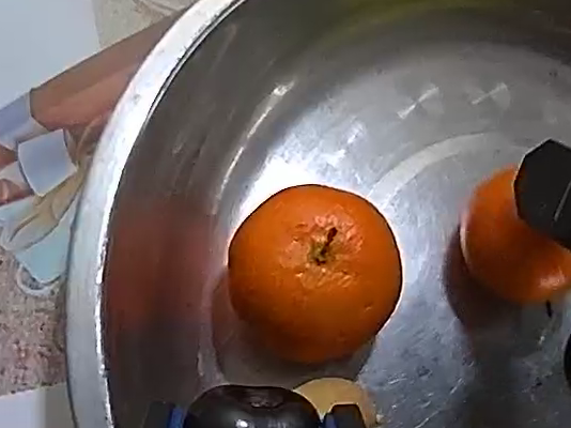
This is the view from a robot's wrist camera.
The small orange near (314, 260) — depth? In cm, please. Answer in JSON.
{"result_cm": 13.6}
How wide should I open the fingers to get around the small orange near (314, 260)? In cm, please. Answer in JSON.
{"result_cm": 3.8}
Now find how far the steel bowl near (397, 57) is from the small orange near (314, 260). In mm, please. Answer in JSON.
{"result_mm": 84}
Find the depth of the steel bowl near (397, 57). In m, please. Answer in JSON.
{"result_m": 0.187}
